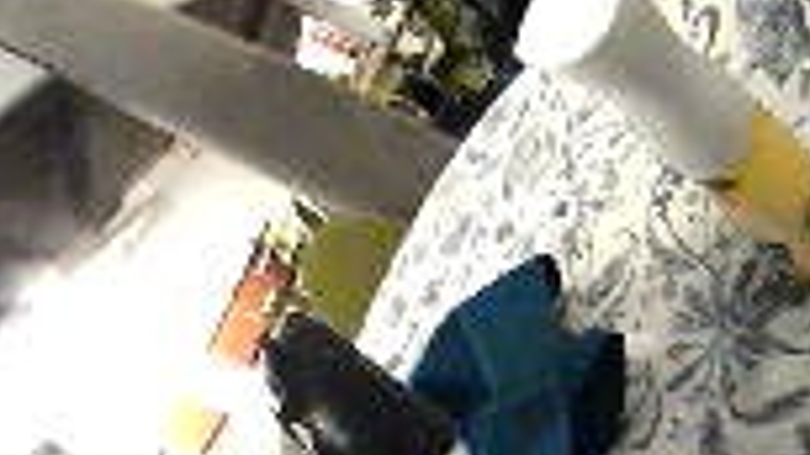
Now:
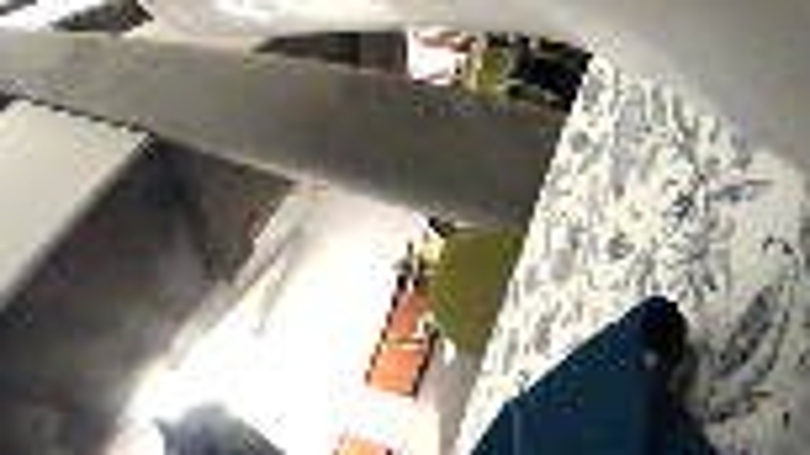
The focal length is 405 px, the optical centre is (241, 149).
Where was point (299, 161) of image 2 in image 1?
[206, 129]
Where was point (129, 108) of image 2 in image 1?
[35, 40]
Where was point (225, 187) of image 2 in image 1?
[109, 139]
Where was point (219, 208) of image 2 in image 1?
[101, 159]
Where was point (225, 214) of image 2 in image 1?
[105, 165]
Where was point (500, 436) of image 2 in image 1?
[446, 332]
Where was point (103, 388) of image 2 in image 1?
out of view
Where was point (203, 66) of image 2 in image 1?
[118, 14]
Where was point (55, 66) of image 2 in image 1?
out of view
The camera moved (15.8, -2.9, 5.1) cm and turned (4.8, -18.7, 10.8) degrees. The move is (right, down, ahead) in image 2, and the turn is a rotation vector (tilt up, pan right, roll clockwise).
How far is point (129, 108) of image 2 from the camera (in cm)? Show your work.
Match in image 1: (35, 40)
Lens distortion: too large to triangulate
Depth ≈ 227.2 cm
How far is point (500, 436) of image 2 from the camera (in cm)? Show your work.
Match in image 1: (446, 332)
Lens distortion: too large to triangulate
Depth ≈ 18.6 cm
